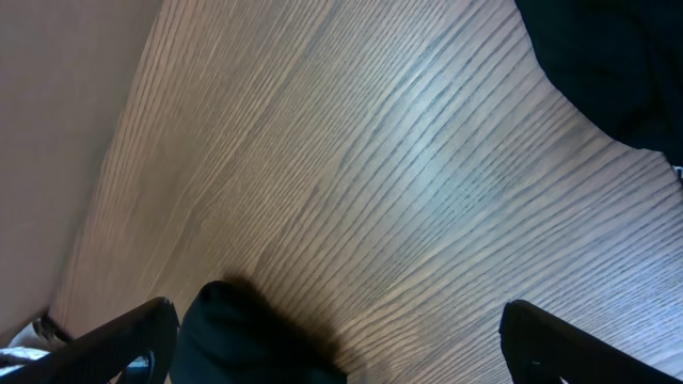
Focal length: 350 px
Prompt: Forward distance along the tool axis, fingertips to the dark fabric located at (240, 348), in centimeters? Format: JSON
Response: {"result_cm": 18.9}

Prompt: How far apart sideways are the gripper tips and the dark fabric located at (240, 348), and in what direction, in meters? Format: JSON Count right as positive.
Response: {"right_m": -0.104}

